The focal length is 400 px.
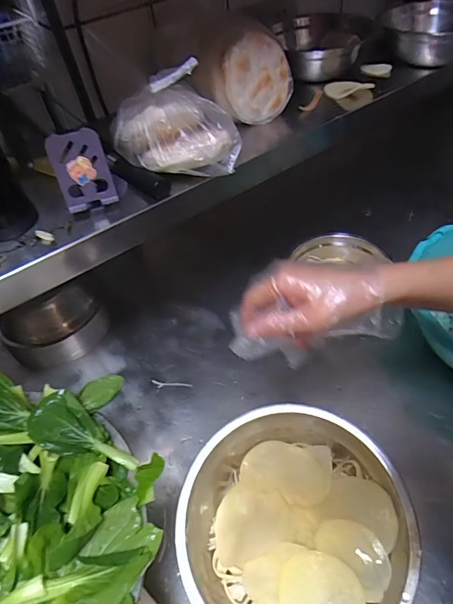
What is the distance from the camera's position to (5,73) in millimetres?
671

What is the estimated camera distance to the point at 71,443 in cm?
37.8

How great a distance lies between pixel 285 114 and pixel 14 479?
56.4 centimetres

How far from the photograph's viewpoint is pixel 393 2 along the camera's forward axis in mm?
966

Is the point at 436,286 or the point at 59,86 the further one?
the point at 59,86

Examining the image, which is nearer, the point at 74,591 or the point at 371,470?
the point at 74,591

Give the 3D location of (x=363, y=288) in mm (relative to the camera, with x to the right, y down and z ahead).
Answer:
(118, -12, 341)

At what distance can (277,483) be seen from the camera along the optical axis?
371 mm

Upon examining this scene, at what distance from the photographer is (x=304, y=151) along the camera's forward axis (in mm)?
570

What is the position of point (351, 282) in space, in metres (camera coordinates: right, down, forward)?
(0.109, -0.017, 0.348)

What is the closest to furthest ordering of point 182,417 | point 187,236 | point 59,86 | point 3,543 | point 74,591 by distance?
point 74,591, point 3,543, point 182,417, point 59,86, point 187,236

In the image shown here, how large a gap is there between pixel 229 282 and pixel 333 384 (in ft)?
1.163

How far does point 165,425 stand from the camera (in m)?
0.612

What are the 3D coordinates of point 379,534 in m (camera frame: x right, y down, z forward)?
(0.128, 0.195, 0.335)

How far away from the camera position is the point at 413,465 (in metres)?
0.526

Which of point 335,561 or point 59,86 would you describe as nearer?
point 335,561

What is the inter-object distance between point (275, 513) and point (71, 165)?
41.4 centimetres

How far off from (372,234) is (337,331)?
1.770ft

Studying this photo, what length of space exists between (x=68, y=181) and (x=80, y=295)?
301 millimetres

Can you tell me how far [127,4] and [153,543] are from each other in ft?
2.585

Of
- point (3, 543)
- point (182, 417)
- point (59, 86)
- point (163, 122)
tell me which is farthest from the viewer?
point (59, 86)

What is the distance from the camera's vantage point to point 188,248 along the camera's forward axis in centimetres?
88.6

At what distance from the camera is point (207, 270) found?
87.9cm
